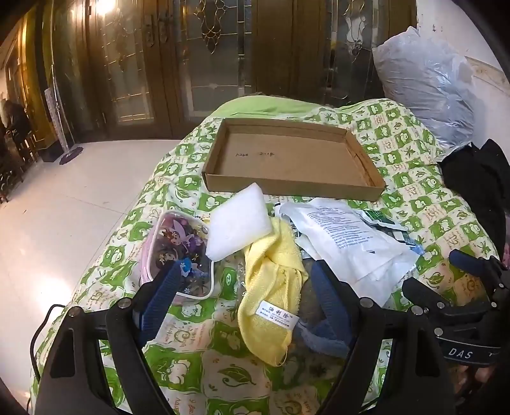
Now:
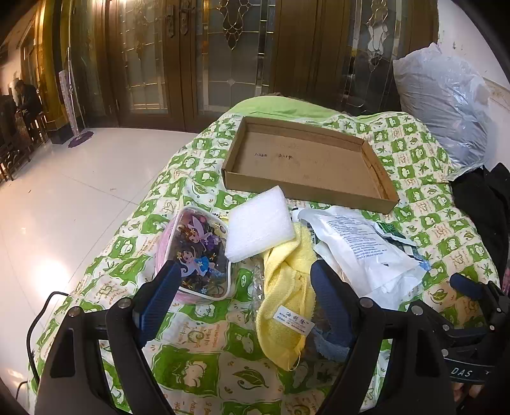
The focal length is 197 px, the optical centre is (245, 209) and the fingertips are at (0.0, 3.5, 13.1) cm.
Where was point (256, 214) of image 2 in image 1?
[234, 212]
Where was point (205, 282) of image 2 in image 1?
[188, 282]
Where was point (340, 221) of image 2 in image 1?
[321, 212]
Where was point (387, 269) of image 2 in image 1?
[373, 256]
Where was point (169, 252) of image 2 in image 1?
[151, 256]
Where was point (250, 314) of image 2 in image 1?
[236, 312]
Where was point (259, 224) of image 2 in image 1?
[237, 221]
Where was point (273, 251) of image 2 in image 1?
[253, 247]
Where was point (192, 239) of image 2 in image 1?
[174, 241]
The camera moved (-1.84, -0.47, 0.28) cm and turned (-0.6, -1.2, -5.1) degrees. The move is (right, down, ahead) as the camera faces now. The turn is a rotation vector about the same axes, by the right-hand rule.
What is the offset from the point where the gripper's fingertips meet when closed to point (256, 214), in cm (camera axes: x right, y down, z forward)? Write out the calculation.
Match in image 1: (234, 212)
Lens distortion: small
With the camera's turn undone = (234, 212) rotated by (0.6, 1.2, 5.1) degrees = (238, 209)
Shift in x = 238 - 256 = -18 px
Pixels from centre = 238 - 245 = -7 px
Depth = (focal length × move right - pixels from centre × move ahead) / shift = (197 × (-1.84) - (-7) × 0.28) / (-18) = (-362.48 - (-1.96)) / (-18) = -360.52 / (-18) = 20.0 cm
Right of the camera = (x - centre x) × depth / focal length = (256 - 245) × 20.0 / 197 = 1.1 cm
Down from the camera = (y - centre y) × depth / focal length = (214 - 209) × 20.0 / 197 = 0.5 cm
Offset = (right, down, depth) - fingertips = (1.1, 0.5, 20.0) - (0.0, 3.5, 13.1) = (1.1, -3.0, 6.9) cm
Between the fingers? no
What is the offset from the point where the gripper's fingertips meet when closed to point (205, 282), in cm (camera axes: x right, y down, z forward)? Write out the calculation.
Match in image 1: (188, 282)
Lens distortion: too large to triangulate
Estimated depth ≈ 16.5 cm
Right of the camera ≈ -3.5 cm
Down from the camera ≈ 6.5 cm
Offset = (right, down, depth) - fingertips = (-3.5, 6.5, 16.5) - (0.0, 3.5, 13.1) = (-3.5, 3.0, 3.4) cm
Between the fingers? no
